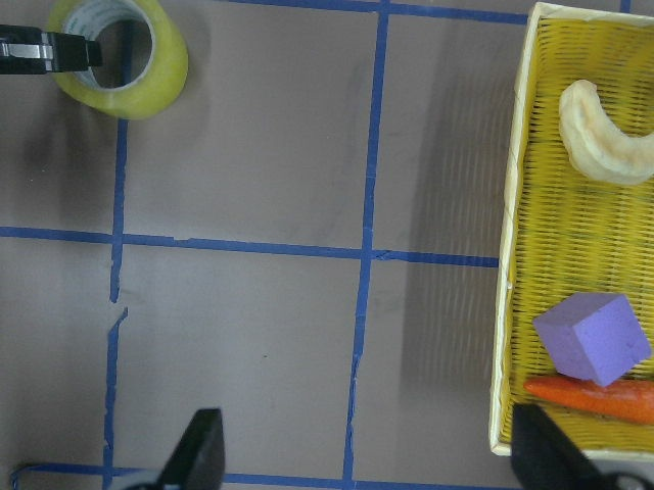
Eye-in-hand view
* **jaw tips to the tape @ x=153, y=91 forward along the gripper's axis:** 0.284 m.
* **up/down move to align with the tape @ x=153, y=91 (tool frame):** Up by 0.169 m.
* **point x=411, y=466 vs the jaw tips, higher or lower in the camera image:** Lower.
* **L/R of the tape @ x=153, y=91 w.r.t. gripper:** Left.
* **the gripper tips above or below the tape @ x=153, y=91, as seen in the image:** Below.
